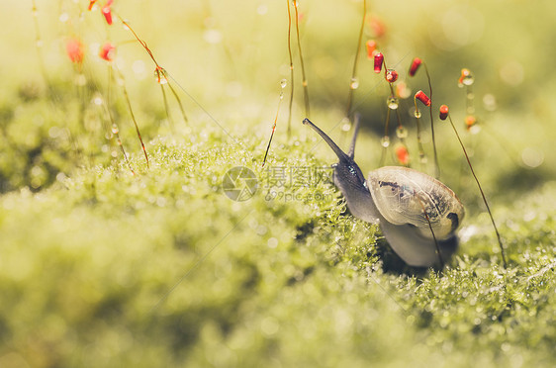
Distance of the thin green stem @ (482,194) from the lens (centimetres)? 4.4cm
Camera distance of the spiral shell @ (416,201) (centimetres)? 4.3cm
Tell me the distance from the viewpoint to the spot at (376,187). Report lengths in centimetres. 4.4cm
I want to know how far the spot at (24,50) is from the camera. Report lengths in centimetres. 5.7cm
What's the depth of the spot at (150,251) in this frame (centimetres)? 3.5cm
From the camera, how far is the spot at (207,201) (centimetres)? 4.0cm
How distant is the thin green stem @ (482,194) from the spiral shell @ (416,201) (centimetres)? 0.6cm
